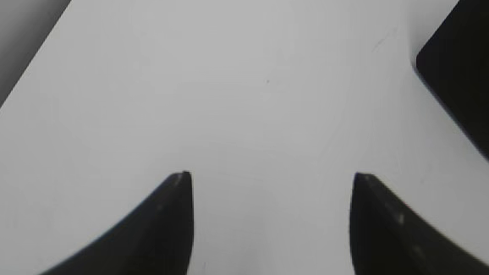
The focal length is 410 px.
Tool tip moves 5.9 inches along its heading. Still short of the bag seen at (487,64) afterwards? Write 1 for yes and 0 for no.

1

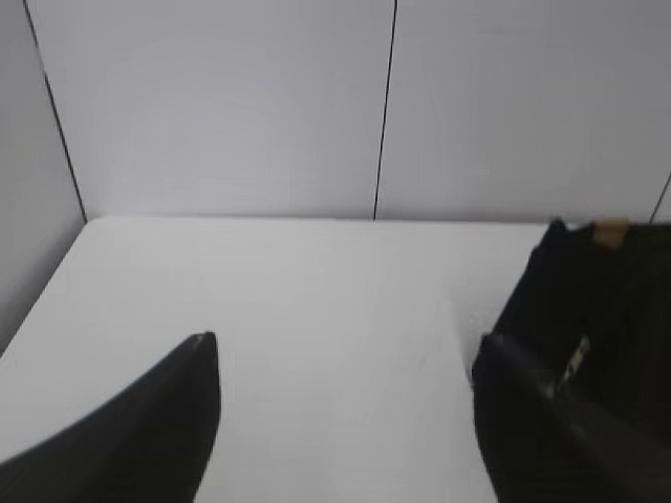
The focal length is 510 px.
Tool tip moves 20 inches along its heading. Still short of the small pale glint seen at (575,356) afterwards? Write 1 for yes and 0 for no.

0

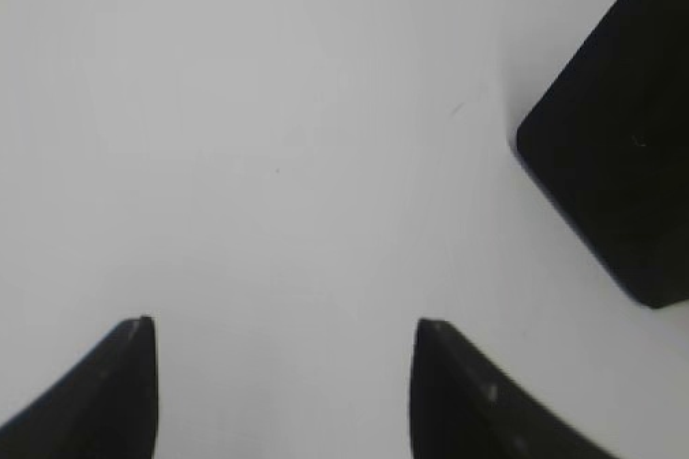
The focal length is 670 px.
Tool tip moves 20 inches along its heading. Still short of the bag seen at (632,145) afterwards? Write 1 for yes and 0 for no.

0

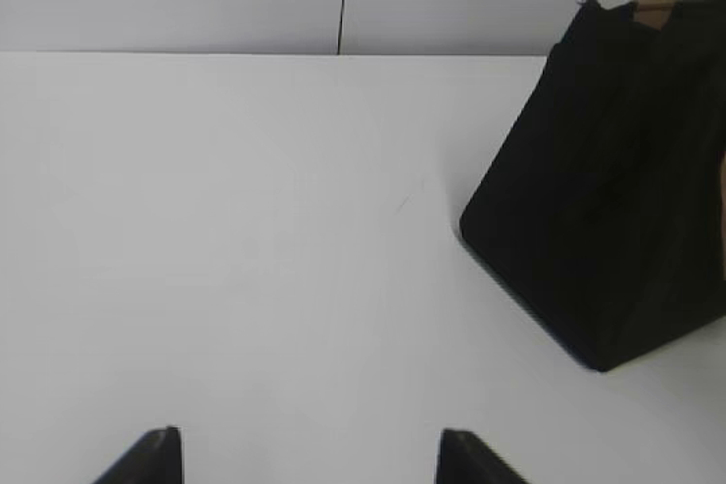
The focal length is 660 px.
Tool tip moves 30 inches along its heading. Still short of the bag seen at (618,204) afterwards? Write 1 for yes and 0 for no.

0

